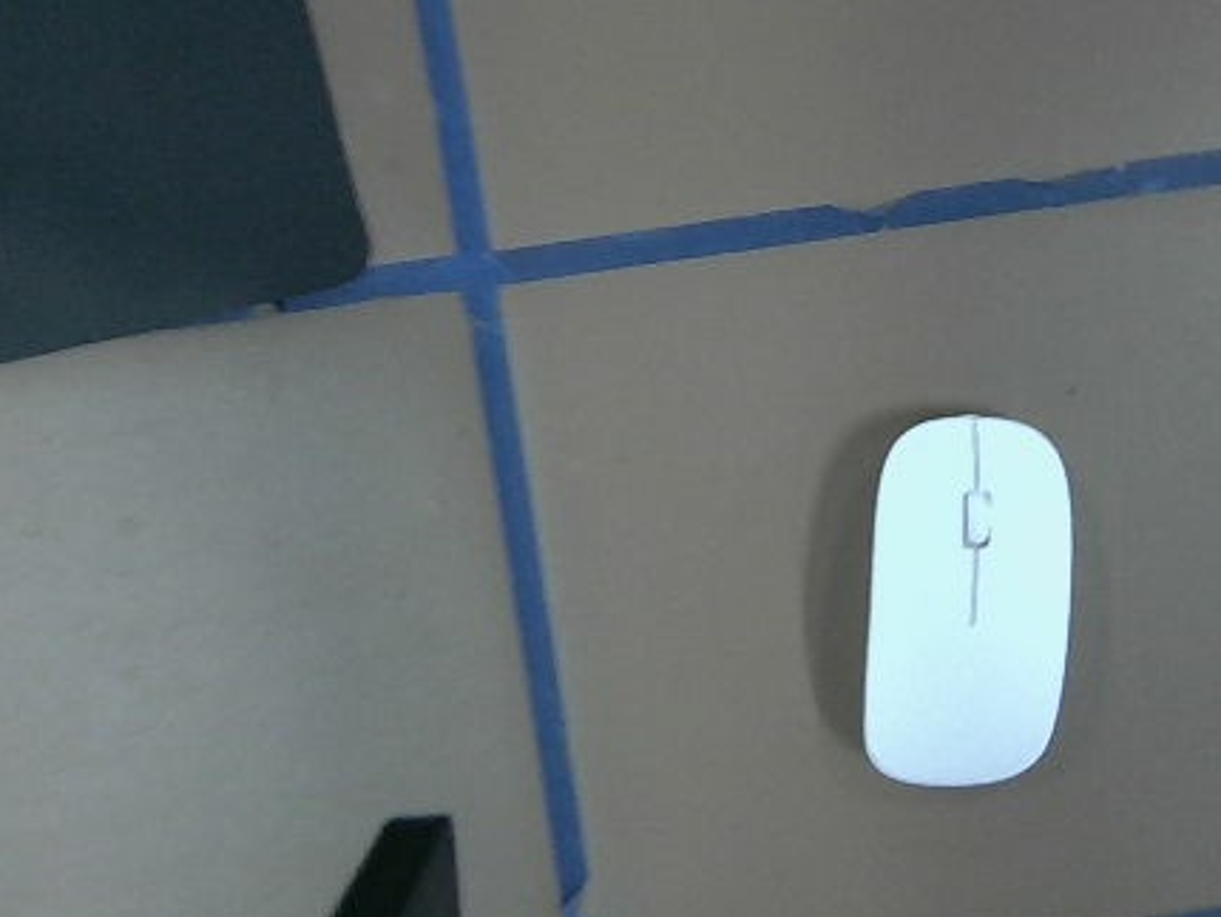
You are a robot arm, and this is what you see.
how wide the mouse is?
58mm, roughly.
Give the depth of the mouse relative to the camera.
The depth is 375mm.
